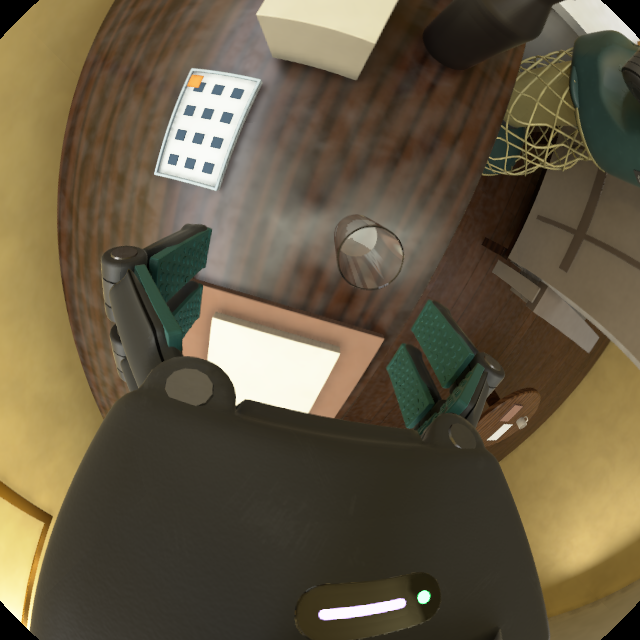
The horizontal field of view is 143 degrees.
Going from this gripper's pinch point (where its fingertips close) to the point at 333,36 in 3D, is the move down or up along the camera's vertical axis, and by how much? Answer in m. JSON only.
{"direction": "up", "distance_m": 0.268}

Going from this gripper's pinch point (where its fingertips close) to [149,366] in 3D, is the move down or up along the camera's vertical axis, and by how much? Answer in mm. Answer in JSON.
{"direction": "down", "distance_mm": 16}

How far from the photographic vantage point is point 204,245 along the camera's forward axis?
4.10 inches

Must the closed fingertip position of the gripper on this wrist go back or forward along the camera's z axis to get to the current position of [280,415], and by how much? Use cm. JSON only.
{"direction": "back", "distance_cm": 8.6}

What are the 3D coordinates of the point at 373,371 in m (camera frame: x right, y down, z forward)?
(0.107, 0.103, 0.501)

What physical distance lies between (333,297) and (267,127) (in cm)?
27.7

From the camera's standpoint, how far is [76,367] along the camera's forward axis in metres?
1.06

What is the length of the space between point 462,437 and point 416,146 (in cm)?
37.4

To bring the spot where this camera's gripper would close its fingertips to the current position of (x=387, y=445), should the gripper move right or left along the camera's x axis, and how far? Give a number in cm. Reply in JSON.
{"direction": "right", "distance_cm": 1.6}

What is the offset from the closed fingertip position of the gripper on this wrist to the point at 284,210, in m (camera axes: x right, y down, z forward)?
(-0.045, -0.147, 0.206)

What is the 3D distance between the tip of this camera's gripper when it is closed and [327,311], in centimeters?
29.6

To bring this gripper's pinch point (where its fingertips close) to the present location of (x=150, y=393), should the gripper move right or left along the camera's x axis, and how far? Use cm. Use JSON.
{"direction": "left", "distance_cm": 2.1}

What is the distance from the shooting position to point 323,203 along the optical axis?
332 millimetres

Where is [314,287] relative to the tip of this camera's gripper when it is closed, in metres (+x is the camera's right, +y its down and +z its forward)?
(-0.004, -0.044, 0.272)

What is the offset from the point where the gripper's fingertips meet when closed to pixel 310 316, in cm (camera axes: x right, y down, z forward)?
(-1.1, 0.1, 28.4)

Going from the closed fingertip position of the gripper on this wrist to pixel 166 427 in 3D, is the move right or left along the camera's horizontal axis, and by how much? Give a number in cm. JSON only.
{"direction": "left", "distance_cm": 1.6}

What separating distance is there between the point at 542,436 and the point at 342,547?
4.93 m

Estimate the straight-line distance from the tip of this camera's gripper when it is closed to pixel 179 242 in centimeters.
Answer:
7.0

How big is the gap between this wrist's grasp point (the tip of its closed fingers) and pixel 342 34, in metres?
0.26

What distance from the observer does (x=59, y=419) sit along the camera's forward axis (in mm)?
879
